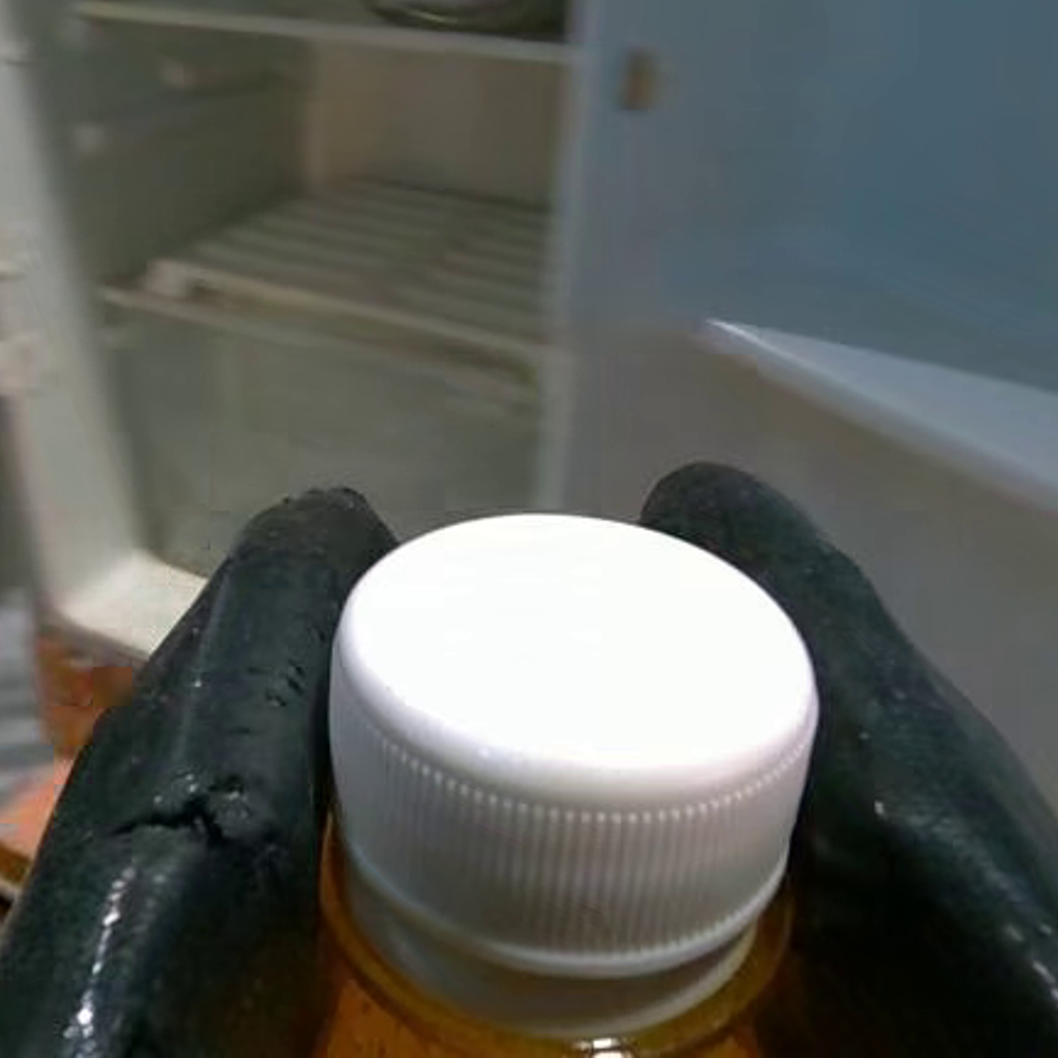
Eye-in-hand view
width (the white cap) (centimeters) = 3
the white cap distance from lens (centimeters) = 6
